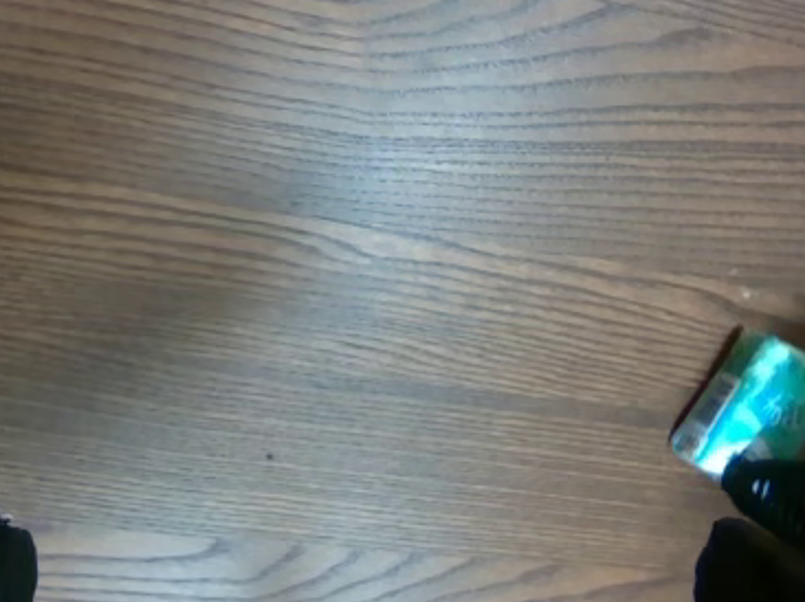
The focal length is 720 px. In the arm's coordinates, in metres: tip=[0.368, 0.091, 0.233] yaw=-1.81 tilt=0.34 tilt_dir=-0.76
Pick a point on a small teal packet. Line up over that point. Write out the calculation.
Small teal packet: pixel (759, 409)
Spot straight below the gripper: (268, 282)
Error right in the image ≈ 0.242 m
Error up in the image ≈ -0.065 m
Image right, in the arm's axes = (cos(yaw), sin(yaw)) = (cos(-1.81), sin(-1.81)) = (-0.237, -0.972)
Image up, in the arm's axes = (-sin(yaw), cos(yaw)) = (0.972, -0.237)
Move = error right × image right + error up × image up = 0.242 × (-0.237, -0.972) + (-0.065) × (0.972, -0.237) = (-0.121, -0.220) m
New position = tip + move = (0.368, 0.091) + (-0.121, -0.220) = (0.247, -0.129) m
Length of the move = √((-0.121)² + (-0.220)²) = 0.251 m
Lined up already (within 0.02 m)? 0.251 ≥ 0.02, so no
